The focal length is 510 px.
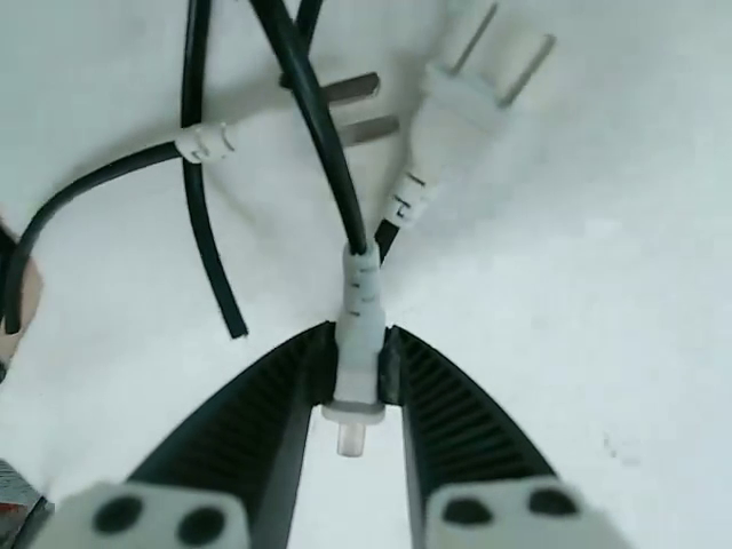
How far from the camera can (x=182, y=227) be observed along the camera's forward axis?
0.147m

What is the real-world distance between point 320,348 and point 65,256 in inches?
3.73

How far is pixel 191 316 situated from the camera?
161 mm

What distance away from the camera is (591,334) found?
0.456 ft

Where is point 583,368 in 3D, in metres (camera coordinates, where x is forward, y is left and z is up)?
(0.144, -0.058, -0.026)

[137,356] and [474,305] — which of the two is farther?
[137,356]

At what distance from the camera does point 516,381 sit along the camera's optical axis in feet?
0.492

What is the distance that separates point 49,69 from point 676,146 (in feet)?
0.503

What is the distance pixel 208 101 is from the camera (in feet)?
0.421

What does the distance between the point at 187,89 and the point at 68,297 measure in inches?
3.35

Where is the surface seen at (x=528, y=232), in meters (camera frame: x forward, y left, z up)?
(0.129, -0.038, 0.011)

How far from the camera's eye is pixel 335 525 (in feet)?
0.633

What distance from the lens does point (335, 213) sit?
5.36 inches

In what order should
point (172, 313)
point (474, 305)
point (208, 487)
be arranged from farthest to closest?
point (172, 313)
point (474, 305)
point (208, 487)

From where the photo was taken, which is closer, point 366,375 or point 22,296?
point 366,375

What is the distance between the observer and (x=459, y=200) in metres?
0.129

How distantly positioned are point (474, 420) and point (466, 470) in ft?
0.043

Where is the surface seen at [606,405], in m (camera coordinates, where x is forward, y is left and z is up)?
(0.148, -0.066, -0.037)

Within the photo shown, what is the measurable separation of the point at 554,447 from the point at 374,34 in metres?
0.127

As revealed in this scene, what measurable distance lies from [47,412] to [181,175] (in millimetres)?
118

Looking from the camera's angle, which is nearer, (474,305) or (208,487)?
(208,487)

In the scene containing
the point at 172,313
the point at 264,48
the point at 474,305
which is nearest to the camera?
the point at 264,48

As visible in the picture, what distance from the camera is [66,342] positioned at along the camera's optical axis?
0.175 metres
